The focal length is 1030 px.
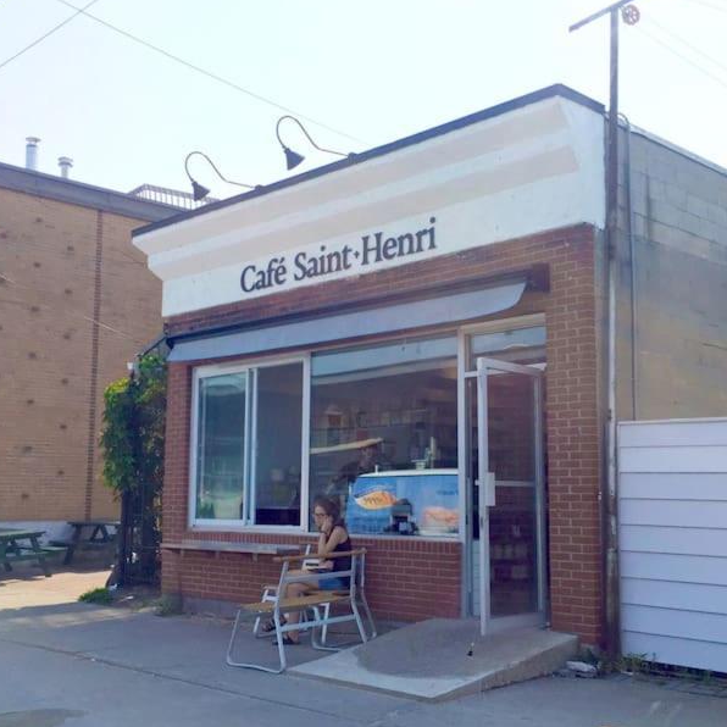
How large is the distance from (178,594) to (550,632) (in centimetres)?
544

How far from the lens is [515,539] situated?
9.08 metres

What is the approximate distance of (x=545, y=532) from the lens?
30.6ft

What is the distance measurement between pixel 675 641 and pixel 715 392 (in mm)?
2904

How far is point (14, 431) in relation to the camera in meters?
19.4

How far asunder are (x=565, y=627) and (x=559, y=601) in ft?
0.69

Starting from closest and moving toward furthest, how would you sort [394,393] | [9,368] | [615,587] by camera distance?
1. [615,587]
2. [394,393]
3. [9,368]

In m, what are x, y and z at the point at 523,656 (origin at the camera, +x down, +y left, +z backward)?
(2.25, -1.23, -7.94)

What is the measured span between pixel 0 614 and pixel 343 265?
5.89 meters

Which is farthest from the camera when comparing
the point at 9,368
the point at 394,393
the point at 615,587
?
the point at 9,368

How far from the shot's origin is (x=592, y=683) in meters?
7.79

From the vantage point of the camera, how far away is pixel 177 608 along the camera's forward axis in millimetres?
12331

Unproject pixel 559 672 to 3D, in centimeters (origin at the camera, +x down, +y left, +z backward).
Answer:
(242, -154, -812)

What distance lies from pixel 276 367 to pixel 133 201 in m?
11.0

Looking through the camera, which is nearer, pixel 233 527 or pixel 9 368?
pixel 233 527

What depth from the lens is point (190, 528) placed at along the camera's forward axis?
41.4 feet

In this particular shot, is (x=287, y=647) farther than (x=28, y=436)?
No

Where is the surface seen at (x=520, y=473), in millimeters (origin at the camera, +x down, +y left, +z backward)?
(988, -1404, -9243)

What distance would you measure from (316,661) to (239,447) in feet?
13.3

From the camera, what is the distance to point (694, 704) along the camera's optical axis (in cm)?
710

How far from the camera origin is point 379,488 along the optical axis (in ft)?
34.3

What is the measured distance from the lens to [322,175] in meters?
10.8

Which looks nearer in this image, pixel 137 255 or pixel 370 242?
pixel 370 242
